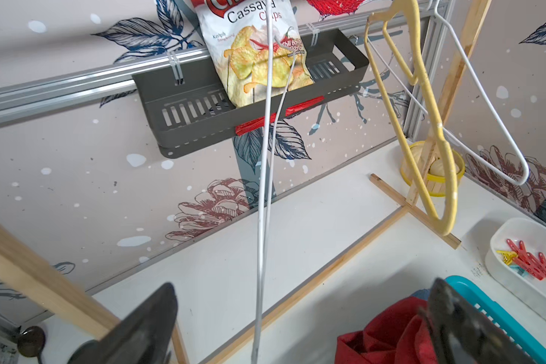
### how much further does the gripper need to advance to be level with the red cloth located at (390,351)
Still 10.9 cm.

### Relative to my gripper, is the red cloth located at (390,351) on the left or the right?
It's right for the red cloth located at (390,351).

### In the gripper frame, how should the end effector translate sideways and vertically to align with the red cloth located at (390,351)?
You'd move 11.4 cm to the right and 26.0 cm down.

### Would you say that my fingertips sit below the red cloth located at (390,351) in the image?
No.

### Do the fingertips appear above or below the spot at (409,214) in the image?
The fingertips appear below the spot at (409,214) in the image.

